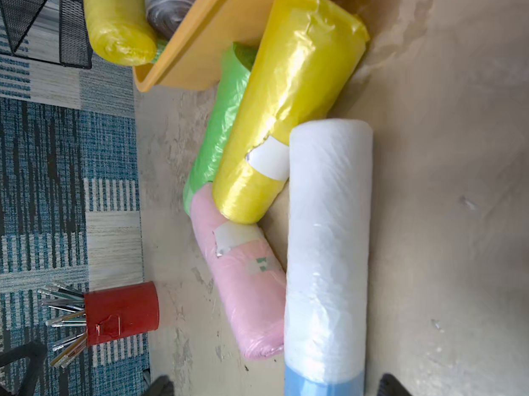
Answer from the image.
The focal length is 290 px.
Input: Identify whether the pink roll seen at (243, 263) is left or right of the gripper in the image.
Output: Left.
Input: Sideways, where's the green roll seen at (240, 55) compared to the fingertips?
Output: Left by 1.0 inches.
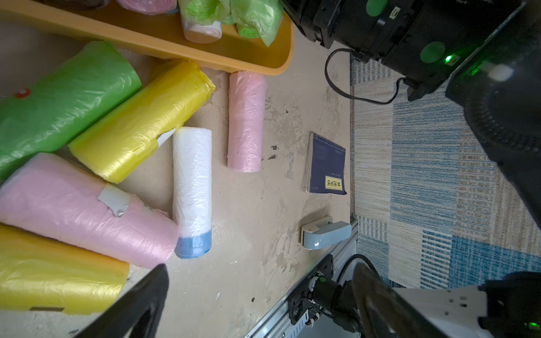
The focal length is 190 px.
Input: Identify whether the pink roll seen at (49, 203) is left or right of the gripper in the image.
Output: Left.
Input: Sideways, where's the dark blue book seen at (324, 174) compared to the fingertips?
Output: Right by 6.1 inches.
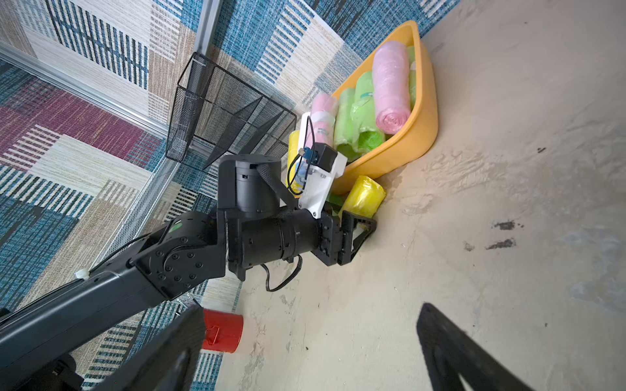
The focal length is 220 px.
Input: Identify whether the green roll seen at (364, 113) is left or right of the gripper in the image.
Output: Right.
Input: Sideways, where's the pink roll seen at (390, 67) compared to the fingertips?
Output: Right by 4.6 inches.
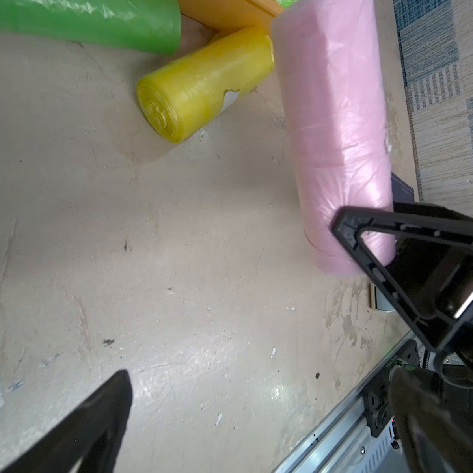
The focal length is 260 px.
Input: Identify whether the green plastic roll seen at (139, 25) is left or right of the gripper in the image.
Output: Left.
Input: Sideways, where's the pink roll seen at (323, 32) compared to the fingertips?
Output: Right by 1.2 inches.
